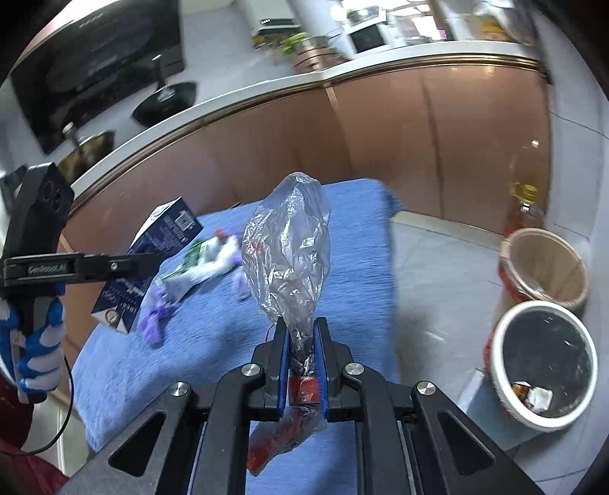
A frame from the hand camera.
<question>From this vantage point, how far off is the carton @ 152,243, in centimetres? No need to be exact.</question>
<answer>It's 17 centimetres away.</answer>
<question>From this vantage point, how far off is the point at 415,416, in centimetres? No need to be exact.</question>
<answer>It's 6 centimetres away.</answer>
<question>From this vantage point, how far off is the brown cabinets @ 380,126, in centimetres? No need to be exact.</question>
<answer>It's 80 centimetres away.</answer>
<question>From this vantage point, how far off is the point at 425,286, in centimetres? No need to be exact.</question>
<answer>It's 77 centimetres away.</answer>
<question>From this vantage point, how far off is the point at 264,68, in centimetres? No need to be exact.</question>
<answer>It's 111 centimetres away.</answer>
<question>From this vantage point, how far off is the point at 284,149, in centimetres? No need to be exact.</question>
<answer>It's 82 centimetres away.</answer>
